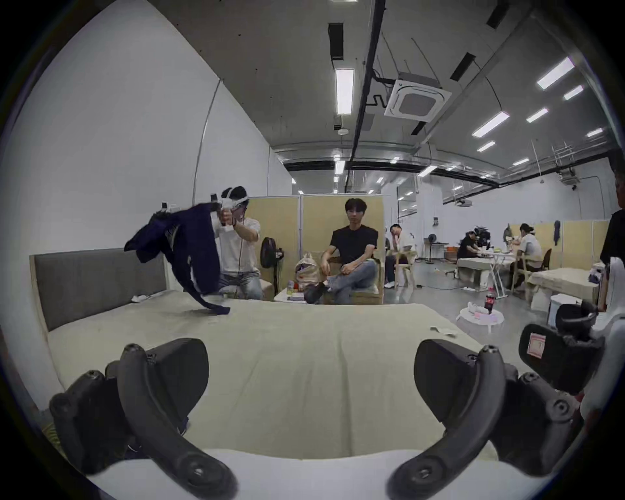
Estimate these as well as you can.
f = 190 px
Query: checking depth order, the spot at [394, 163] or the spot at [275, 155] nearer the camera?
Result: spot at [275, 155]
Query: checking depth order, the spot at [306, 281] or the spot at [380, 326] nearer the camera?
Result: spot at [380, 326]
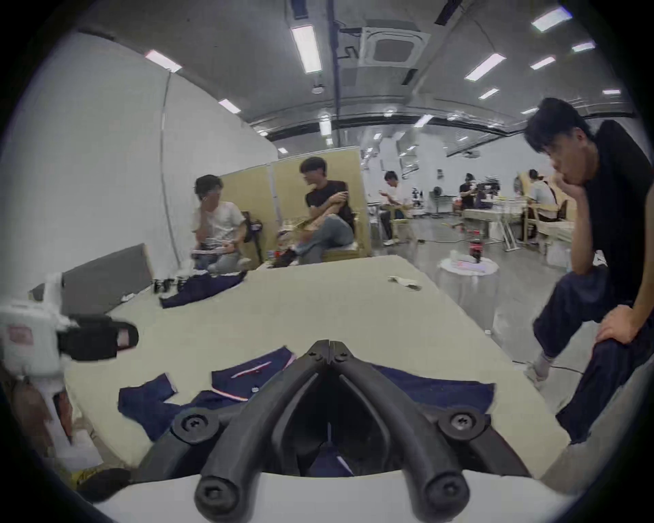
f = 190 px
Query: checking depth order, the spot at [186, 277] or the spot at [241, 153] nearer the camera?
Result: spot at [186, 277]
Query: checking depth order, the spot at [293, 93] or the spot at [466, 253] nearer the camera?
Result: spot at [466, 253]
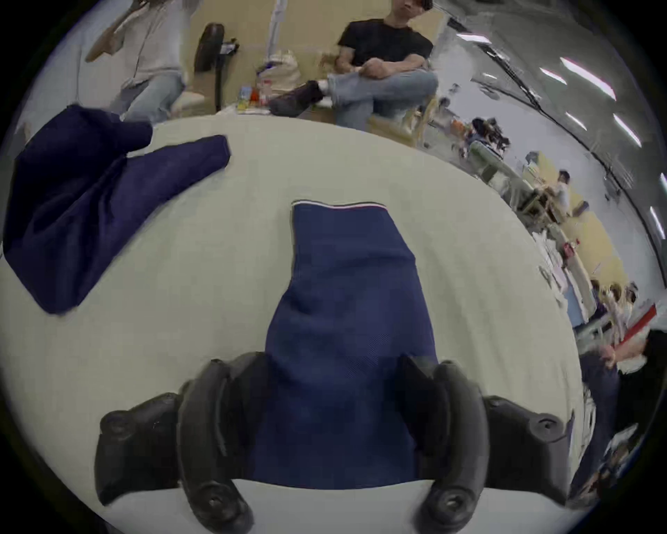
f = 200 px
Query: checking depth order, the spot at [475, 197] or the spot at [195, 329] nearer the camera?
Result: spot at [195, 329]
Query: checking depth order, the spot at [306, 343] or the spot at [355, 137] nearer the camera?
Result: spot at [306, 343]
